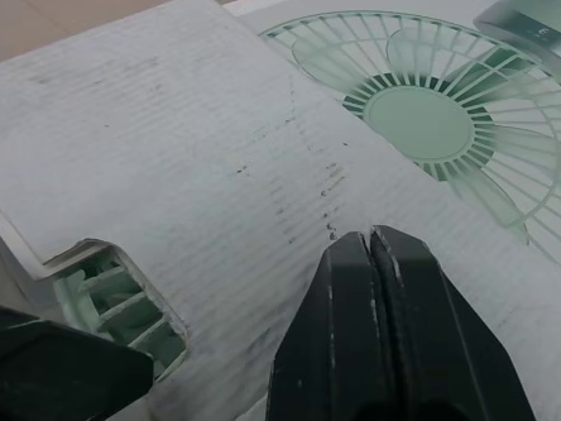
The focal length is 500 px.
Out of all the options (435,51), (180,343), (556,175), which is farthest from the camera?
(435,51)

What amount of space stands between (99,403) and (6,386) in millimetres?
14

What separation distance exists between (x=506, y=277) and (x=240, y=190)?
0.061m

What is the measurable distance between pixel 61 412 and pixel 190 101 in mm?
84

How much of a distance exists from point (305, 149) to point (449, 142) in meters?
0.040

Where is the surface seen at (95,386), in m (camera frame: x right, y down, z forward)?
(-0.027, 0.026, 0.076)

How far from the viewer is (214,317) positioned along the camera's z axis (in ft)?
0.311

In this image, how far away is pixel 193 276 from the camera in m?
0.101

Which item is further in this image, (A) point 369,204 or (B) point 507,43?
(B) point 507,43

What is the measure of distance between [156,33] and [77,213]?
66 mm

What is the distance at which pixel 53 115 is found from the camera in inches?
5.03

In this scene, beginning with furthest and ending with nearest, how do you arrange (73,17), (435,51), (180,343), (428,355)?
(73,17) → (435,51) → (180,343) → (428,355)

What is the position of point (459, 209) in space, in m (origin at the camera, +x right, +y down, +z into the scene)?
(0.042, 0.000, 0.113)

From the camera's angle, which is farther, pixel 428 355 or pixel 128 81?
pixel 128 81

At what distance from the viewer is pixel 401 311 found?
6.9 centimetres

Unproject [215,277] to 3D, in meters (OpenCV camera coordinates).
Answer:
(-0.013, 0.013, 0.101)

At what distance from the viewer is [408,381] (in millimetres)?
60

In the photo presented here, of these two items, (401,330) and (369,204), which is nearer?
(401,330)

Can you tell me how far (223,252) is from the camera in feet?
0.344

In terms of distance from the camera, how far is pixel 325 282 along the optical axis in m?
0.083

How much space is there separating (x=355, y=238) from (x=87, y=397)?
0.056 m

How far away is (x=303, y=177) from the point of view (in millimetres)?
118

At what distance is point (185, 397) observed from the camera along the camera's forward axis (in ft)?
0.283
